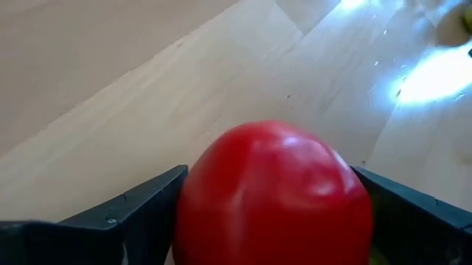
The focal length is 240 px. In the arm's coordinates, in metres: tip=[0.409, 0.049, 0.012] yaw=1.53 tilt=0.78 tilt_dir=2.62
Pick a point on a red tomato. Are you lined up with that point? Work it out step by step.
Red tomato: pixel (274, 208)
Going straight down, the gripper lands at: (260, 176)
Error right in the picture ~ -0.015 m (measured parallel to the ground, though from here the point appears right of the landing spot)
Error up in the picture ~ -0.016 m
Picture right, in the arm's axes = (cos(yaw), sin(yaw)) = (cos(1.53), sin(1.53)) = (0.041, 0.999)
Picture up, in the arm's axes = (-sin(yaw), cos(yaw)) = (-0.999, 0.041)
Move = error right * picture right + error up * picture up = -0.015 * (0.041, 0.999) + (-0.016) * (-0.999, 0.041) = (0.015, -0.016) m
Target = tip + move = (0.409, 0.049) + (0.015, -0.016) = (0.424, 0.033) m
Length of the move = sqrt(0.015**2 + (-0.016)**2) = 0.022 m
Lined up (within 0.02 m)? 0.022 >= 0.02, so no
